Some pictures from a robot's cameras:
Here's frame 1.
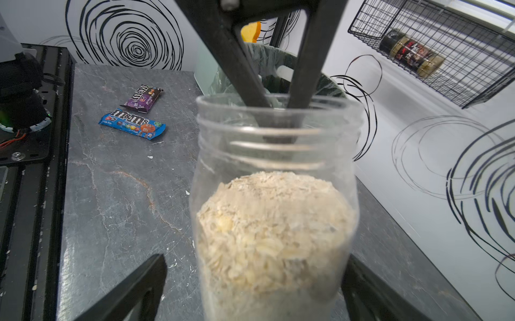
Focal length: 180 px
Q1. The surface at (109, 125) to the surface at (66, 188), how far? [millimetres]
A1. 154 millimeters

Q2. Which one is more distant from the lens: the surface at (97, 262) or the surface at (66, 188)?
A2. the surface at (66, 188)

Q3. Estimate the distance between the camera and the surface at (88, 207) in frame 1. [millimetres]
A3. 302 millimeters

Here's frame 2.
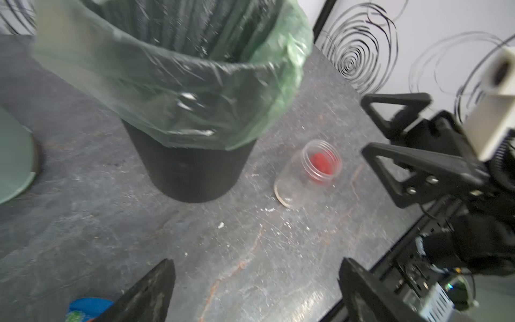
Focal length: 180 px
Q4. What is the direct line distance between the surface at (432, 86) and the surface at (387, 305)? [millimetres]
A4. 728 millimeters

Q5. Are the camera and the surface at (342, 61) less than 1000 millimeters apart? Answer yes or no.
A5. yes

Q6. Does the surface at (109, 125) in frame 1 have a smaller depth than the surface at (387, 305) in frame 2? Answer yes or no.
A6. no

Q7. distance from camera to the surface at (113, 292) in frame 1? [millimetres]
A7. 66 millimeters

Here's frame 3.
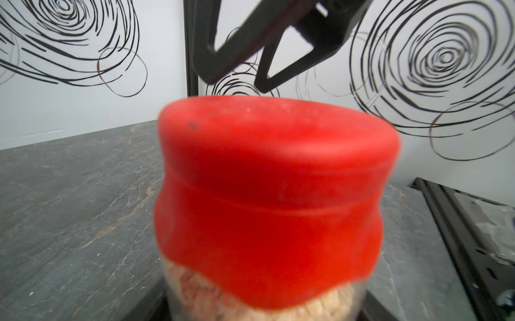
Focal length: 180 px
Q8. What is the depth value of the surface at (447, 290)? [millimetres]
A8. 203 millimeters

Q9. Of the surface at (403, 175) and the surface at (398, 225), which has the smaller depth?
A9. the surface at (398, 225)

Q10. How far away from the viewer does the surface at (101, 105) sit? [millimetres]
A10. 467 millimeters

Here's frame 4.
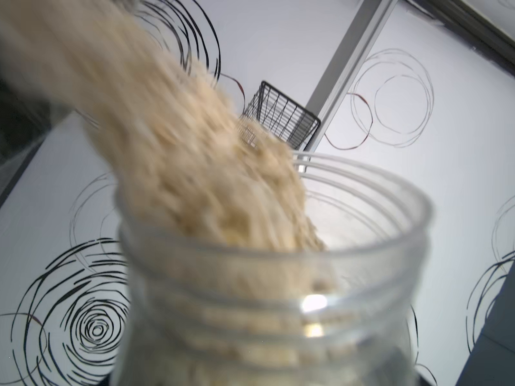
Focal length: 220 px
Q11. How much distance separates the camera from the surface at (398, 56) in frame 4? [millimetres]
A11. 479 millimeters

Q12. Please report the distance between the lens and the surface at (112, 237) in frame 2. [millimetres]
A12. 256 millimeters

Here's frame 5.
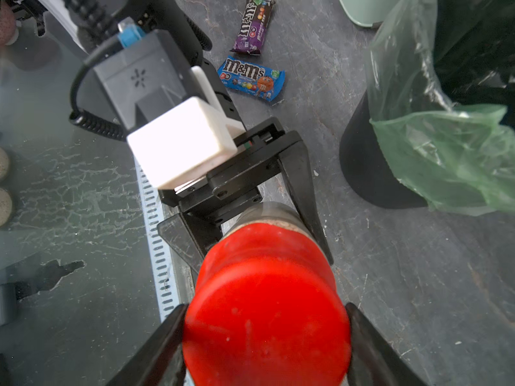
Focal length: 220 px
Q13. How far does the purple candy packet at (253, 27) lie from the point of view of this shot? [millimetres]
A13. 418 millimeters

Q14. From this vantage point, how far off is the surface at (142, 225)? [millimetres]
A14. 411 millimeters

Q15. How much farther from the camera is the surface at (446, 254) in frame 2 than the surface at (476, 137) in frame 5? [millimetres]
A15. 227 millimeters

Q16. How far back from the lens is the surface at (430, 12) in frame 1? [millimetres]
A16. 399 millimeters

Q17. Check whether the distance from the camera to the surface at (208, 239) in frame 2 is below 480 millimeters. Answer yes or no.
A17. yes

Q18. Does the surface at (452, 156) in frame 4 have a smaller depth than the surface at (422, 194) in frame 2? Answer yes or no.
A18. no

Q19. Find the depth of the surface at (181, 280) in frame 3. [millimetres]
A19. 81 millimeters

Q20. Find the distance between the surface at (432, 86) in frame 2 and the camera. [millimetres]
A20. 538 millimeters

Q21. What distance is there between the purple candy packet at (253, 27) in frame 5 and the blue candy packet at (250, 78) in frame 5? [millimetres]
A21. 99 millimeters

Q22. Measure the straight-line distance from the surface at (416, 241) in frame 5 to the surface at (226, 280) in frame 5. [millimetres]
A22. 384 millimeters

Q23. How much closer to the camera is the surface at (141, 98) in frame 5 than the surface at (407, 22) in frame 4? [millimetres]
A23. 404 millimeters

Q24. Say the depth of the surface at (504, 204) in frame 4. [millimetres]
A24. 476 millimeters

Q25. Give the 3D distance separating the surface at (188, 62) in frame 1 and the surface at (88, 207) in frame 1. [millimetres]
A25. 603 millimeters

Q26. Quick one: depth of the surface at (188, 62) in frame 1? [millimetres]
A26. 718 millimeters

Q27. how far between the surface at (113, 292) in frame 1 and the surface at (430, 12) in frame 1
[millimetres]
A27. 660 millimeters

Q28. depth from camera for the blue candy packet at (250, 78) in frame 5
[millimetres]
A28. 407 millimeters

